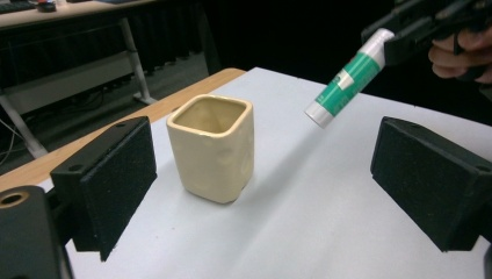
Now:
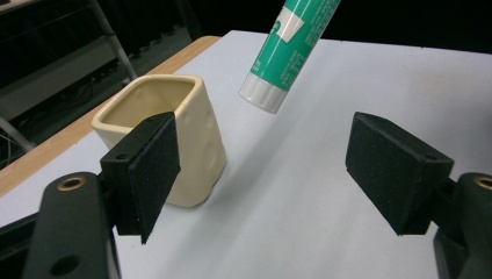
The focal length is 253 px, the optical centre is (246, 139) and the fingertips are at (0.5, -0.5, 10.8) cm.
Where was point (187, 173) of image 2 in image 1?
[228, 174]
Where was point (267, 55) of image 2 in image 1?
[327, 93]
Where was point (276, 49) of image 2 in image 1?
[334, 91]
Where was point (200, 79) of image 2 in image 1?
[250, 104]
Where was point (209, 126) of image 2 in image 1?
[250, 139]
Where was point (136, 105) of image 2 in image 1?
[192, 115]
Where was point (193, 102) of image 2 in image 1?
[245, 120]
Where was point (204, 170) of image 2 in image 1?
[241, 174]
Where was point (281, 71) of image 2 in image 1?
[335, 104]
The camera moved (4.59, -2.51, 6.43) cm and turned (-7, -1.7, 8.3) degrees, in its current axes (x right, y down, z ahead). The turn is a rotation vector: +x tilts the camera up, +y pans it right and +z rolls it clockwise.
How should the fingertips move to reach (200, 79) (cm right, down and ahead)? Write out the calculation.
Match in image 1: (250, 104)
Lens distortion: small
With the camera's turn undone = (250, 104) rotated by (7, 1.7, -8.3) degrees = (250, 71)
Shift in x = 250 - 200 = 50 px
Pixels from centre = 250 - 246 = 4 px
Depth = (focal length * move right - pixels from centre * move ahead) / shift = (253 * 4.59 - 4 * 6.43) / 50 = (1161.27 - 25.72) / 50 = 1135.55 / 50 = 22.7 cm
Right of the camera = (x - centre x) * depth / focal length = (200 - 246) * 22.7 / 253 = -4.1 cm
Down from the camera = (y - centre y) * depth / focal length = (79 - 139) * 22.7 / 253 = -5.4 cm
Offset = (right, down, depth) - fingertips = (-4.1, -5.4, 22.7) - (0.5, -0.5, 10.8) = (-4.6, -4.9, 11.9) cm
Is that point where the fingertips would close? no
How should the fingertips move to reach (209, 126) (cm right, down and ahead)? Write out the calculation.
Match in image 1: (250, 139)
Lens distortion: small
With the camera's turn undone = (250, 139) rotated by (7, 1.7, -8.3) degrees = (255, 107)
Shift in x = 255 - 209 = 46 px
Pixels from centre = 255 - 246 = 9 px
Depth = (focal length * move right - pixels from centre * move ahead) / shift = (253 * 4.59 - 9 * 6.43) / 46 = (1161.27 - 57.87) / 46 = 1103.4 / 46 = 24.0 cm
Right of the camera = (x - centre x) * depth / focal length = (209 - 246) * 24.0 / 253 = -3.5 cm
Down from the camera = (y - centre y) * depth / focal length = (126 - 139) * 24.0 / 253 = -1.2 cm
Offset = (right, down, depth) - fingertips = (-3.5, -1.2, 24.0) - (0.5, -0.5, 10.8) = (-4.0, -0.7, 13.2) cm
Is that point where the fingertips would close? no
